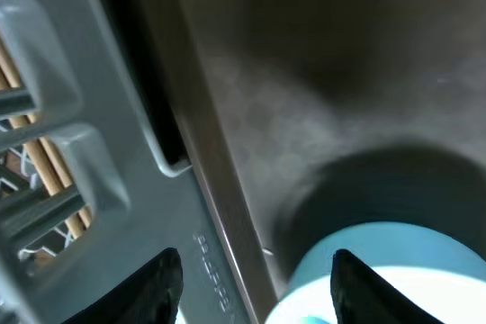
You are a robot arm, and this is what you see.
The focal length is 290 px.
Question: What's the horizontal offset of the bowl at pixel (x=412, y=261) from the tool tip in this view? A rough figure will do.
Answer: right 6 cm

